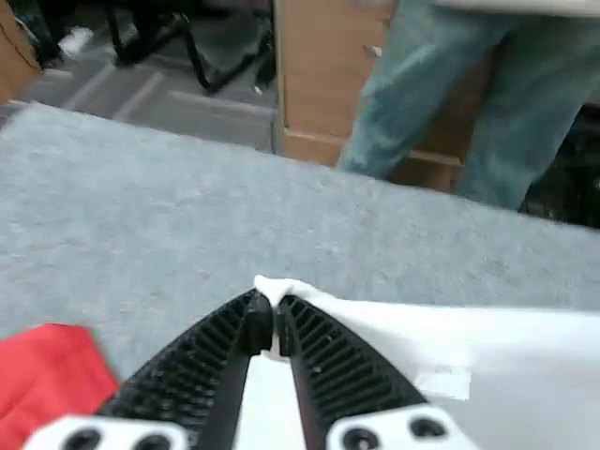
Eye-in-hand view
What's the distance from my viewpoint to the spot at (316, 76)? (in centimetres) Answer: The camera is 103.1 cm from the spot at (316, 76).
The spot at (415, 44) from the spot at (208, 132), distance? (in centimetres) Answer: The distance is about 95.7 cm.
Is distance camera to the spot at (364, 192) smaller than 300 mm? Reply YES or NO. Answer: NO.
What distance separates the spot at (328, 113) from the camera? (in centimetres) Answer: About 110.4 cm from the camera.
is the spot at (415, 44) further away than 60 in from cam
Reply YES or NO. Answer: NO.
